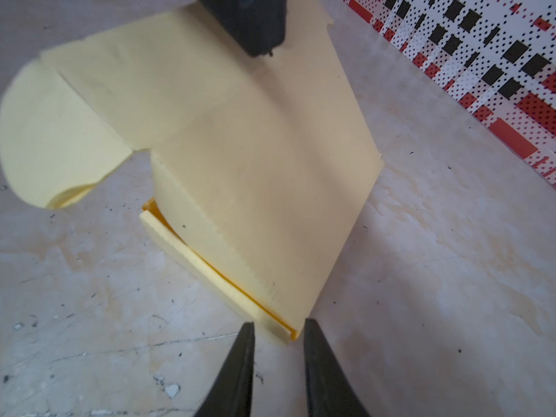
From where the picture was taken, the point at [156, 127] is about 82 millimetres away.
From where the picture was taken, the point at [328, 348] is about 77 millimetres away.
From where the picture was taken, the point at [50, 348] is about 125 millimetres away.
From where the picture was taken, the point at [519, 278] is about 219 millimetres away.
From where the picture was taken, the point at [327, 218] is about 137 millimetres away.
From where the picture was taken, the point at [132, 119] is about 77 millimetres away.
